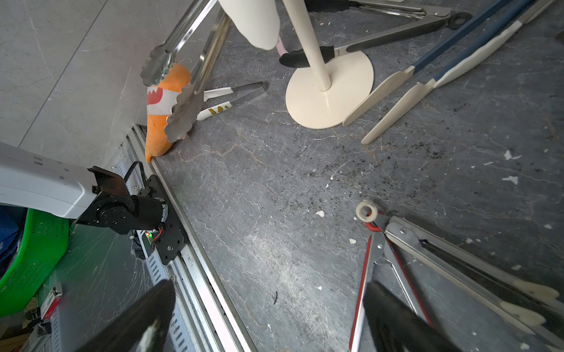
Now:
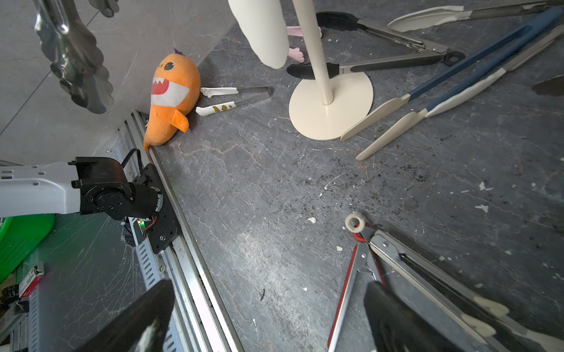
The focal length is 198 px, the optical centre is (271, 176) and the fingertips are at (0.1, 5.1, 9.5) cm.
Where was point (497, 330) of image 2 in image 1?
[546, 318]
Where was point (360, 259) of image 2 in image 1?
[376, 250]
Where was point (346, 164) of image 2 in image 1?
[351, 150]
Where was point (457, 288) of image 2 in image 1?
[492, 272]
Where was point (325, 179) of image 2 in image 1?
[330, 169]
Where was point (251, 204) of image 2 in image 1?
[255, 204]
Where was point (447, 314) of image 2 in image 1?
[483, 303]
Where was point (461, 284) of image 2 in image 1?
[496, 267]
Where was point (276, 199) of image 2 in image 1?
[280, 195]
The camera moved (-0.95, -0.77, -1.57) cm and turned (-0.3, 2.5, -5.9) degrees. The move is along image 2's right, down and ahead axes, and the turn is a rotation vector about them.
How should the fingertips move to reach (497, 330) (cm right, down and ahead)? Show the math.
Same point in image 1: (546, 318)
Lens distortion: small
Without the rotation = (546, 318) rotated by (0.3, -2.5, 5.9) degrees = (506, 334)
Parallax in x = 506 − 497 = 9 px, too small to triangulate
Estimated depth ≈ 19.3 cm
Right of the camera ≈ 22.1 cm
Down from the camera ≈ 14.1 cm
From the fingertips = (right, down, depth) − fingertips = (22.1, 14.1, 19.3) − (0.1, 5.1, 9.5) = (22.0, 9.0, 9.8) cm
Would the fingertips close on that exact spot? no
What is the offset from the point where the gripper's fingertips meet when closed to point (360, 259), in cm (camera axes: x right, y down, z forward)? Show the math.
Same point in image 1: (376, 250)
Lens distortion: small
Without the rotation = (376, 250) rotated by (0.3, -2.5, 5.9) degrees = (357, 257)
Parallax in x = 357 − 360 = -3 px, too small to triangulate
Estimated depth ≈ 24.6 cm
Right of the camera ≈ 11.1 cm
Down from the camera ≈ 9.7 cm
From the fingertips = (right, down, depth) − fingertips = (11.1, 9.7, 24.6) − (0.1, 5.1, 9.5) = (11.0, 4.6, 15.1) cm
Would the fingertips close on that exact spot? no
